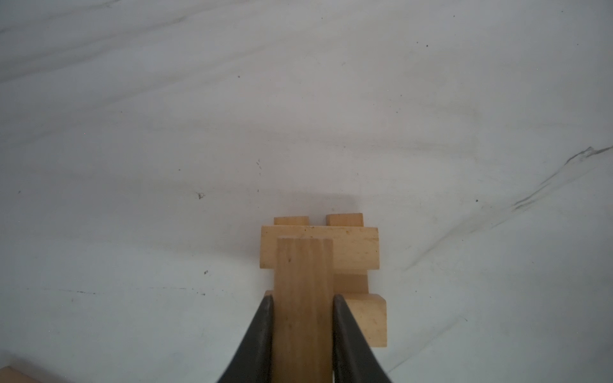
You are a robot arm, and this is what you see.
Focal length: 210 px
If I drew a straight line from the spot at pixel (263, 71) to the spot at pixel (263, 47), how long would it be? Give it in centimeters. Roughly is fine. about 2 centimetres
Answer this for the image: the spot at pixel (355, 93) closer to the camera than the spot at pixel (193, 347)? no
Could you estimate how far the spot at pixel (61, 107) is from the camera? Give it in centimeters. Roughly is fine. about 17 centimetres
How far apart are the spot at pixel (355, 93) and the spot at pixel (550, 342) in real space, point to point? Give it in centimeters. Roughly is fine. about 23 centimetres
